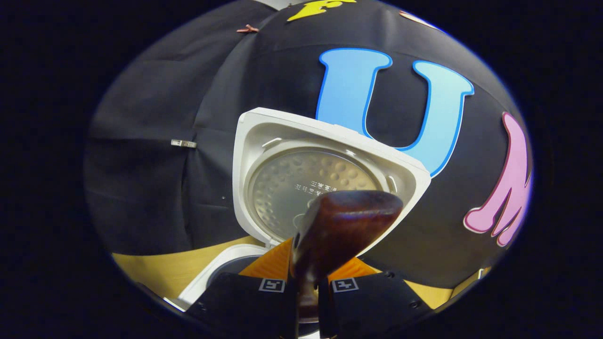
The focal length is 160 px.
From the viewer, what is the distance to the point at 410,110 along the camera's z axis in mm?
167

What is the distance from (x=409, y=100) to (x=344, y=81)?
0.375 feet

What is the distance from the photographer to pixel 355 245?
5.5 cm

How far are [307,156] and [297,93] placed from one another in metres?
0.20

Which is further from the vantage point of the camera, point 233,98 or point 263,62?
point 233,98

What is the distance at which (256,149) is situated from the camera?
14.3 cm

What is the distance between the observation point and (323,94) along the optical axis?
0.24 meters

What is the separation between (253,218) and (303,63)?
33.1cm

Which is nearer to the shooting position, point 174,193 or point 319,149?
point 319,149

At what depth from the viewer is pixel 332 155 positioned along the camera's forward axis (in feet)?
0.45

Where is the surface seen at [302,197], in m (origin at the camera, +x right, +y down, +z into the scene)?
(0.000, 0.030, 0.165)

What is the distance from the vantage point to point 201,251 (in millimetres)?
230

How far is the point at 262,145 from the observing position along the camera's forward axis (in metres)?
0.14

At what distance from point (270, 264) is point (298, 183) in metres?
0.09

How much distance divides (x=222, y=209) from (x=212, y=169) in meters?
0.14

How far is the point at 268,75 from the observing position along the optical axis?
0.818 ft

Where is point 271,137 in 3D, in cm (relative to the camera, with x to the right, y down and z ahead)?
(-2.9, -3.8, 13.5)

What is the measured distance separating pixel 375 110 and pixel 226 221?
19.41 inches

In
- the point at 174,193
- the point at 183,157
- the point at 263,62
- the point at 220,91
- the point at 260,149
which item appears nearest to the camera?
the point at 260,149

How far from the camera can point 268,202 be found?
6.91 inches

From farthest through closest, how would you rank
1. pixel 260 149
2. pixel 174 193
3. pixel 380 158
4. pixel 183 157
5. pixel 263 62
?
1. pixel 174 193
2. pixel 183 157
3. pixel 263 62
4. pixel 260 149
5. pixel 380 158

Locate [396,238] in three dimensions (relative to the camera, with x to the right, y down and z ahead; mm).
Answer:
(210, 163, 264)

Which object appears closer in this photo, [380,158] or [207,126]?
[380,158]
